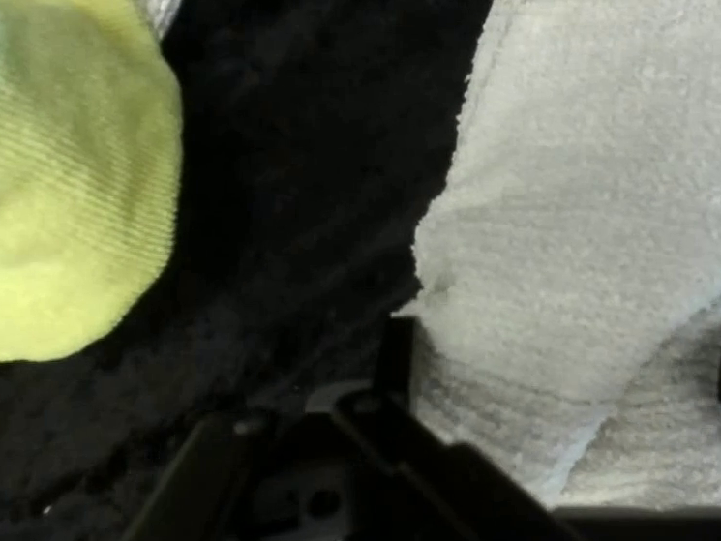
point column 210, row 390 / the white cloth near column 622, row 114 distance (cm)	15.3
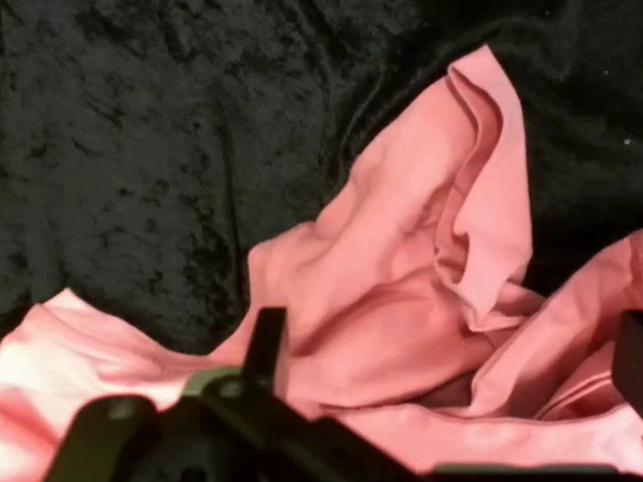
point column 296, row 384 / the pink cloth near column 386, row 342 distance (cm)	3.9
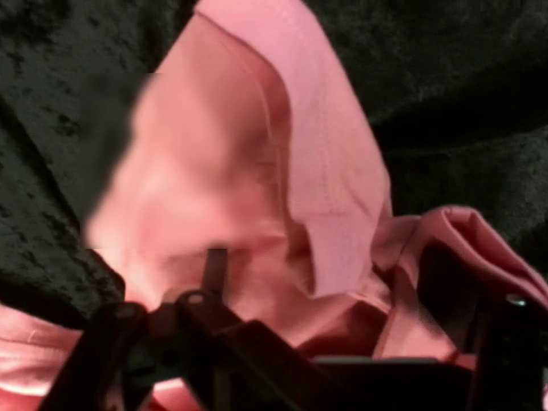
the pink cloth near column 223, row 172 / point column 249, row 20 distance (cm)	4.9
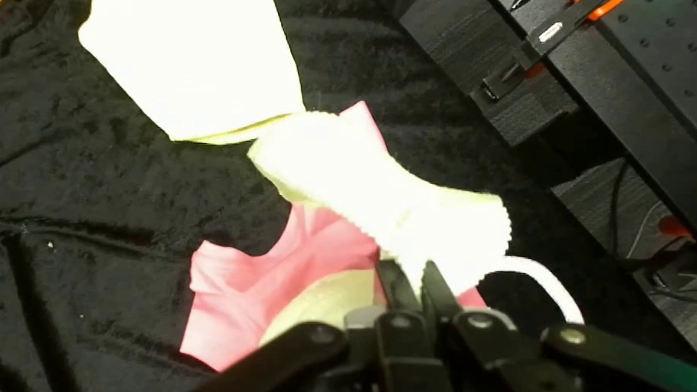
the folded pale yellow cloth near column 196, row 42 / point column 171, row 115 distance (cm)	7.2
